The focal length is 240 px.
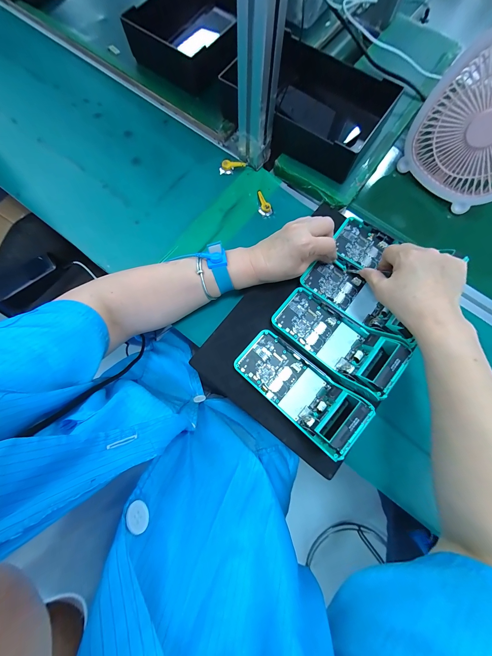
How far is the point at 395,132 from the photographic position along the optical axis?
44.9 centimetres

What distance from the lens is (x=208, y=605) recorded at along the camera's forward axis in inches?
6.24

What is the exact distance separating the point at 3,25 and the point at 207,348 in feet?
2.699

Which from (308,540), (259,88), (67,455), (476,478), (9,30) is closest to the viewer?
(67,455)

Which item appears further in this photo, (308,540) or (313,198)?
(308,540)

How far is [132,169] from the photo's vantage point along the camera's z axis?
43.4 centimetres

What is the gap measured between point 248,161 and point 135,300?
32.0 centimetres

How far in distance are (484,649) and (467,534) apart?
8.1 cm

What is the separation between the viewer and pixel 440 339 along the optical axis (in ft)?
0.839

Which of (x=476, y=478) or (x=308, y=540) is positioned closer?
(x=476, y=478)

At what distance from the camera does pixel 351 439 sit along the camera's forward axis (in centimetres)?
27.3

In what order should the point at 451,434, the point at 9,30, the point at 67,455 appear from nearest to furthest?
1. the point at 67,455
2. the point at 451,434
3. the point at 9,30

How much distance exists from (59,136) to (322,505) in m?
1.226

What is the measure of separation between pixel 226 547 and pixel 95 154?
598 millimetres

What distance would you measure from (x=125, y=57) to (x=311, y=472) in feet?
4.109

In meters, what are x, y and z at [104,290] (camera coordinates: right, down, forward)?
(-0.175, -0.047, 0.300)

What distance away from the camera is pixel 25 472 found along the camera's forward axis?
149 millimetres

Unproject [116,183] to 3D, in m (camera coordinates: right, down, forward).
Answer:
(-0.223, -0.249, 0.417)

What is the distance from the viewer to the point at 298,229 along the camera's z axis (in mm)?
310

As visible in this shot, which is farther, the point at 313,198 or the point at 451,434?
the point at 313,198

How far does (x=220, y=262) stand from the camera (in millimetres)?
326

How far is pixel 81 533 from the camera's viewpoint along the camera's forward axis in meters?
0.171

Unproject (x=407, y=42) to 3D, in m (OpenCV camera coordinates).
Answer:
(0.342, -0.606, 0.515)
